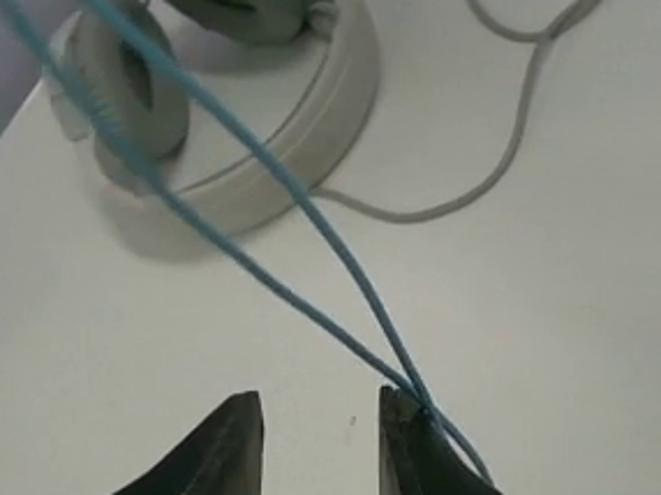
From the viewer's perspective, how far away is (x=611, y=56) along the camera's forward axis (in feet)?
1.412

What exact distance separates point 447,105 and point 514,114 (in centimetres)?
4.1

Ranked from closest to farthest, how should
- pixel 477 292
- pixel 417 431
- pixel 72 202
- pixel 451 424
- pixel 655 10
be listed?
1. pixel 417 431
2. pixel 451 424
3. pixel 477 292
4. pixel 655 10
5. pixel 72 202

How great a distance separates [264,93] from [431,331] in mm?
217

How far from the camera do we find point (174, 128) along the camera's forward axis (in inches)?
22.12

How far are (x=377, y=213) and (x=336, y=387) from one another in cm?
9.2

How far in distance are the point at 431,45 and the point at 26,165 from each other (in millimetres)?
323

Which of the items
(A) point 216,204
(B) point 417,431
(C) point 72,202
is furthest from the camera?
(C) point 72,202

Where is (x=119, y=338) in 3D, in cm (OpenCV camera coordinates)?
(-11.9, 5.2, 51.6)

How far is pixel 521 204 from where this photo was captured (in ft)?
1.361

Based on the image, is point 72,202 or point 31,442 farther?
point 72,202

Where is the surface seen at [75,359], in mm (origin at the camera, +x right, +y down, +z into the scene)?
(-147, 65, 527)

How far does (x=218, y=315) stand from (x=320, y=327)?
68mm

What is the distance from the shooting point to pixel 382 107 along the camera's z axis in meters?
0.497

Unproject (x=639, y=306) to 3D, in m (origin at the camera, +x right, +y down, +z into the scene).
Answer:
(0.122, 0.023, 0.358)

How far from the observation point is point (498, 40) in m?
0.476

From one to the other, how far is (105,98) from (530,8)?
236 millimetres

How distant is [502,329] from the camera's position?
0.386 meters

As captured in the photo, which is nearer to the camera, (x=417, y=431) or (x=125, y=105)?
(x=417, y=431)

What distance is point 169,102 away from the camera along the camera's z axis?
57.5 centimetres

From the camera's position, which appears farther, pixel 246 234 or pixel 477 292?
pixel 246 234

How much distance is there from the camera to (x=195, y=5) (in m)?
0.568

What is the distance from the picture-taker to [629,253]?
14.69 inches
